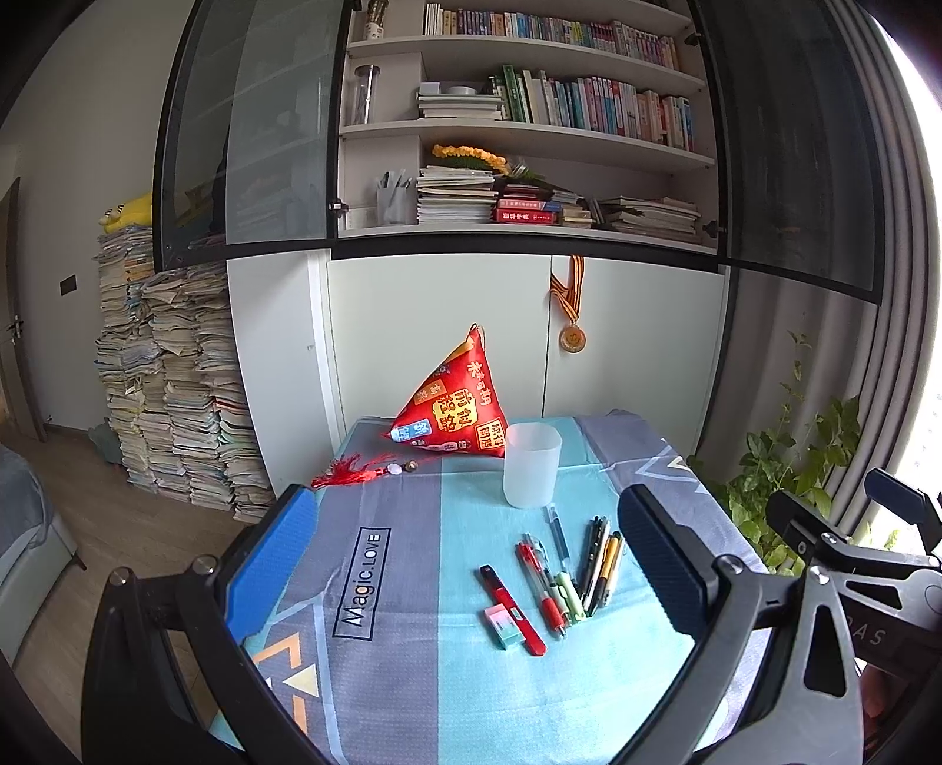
Prompt: Is the frosted plastic cup at x=534, y=482's width under 9 centimetres?
Response: yes

Prompt: So how long's the frosted plastic cup at x=534, y=482 in cm?
Response: 11.3 centimetres

Prompt: For this image, determine the depth of the red utility knife at x=534, y=644. Measure in cm.
Response: 26.1 centimetres

